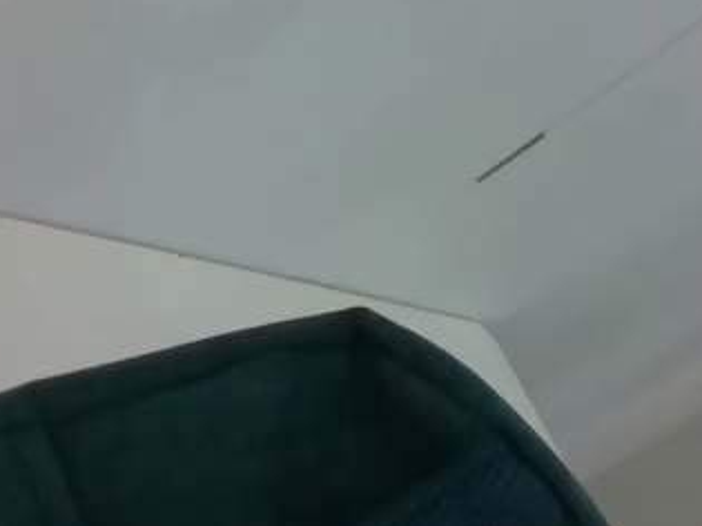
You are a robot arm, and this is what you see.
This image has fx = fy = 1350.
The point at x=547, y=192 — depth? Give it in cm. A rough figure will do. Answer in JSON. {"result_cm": 76}
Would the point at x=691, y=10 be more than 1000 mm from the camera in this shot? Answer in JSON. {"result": false}
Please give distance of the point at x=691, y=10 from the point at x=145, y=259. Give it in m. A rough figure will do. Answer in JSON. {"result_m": 0.28}
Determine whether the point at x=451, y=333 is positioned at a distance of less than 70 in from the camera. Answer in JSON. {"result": true}
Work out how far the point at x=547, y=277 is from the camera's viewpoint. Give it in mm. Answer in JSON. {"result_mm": 900}
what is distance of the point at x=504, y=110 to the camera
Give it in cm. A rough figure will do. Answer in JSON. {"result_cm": 64}
